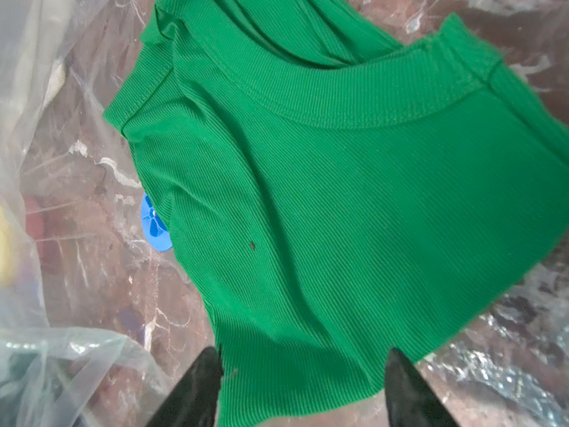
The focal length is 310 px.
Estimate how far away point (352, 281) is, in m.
0.142
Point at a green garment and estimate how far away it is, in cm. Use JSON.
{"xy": [362, 175], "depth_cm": 14.4}
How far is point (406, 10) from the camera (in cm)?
14.8
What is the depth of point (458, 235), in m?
0.122
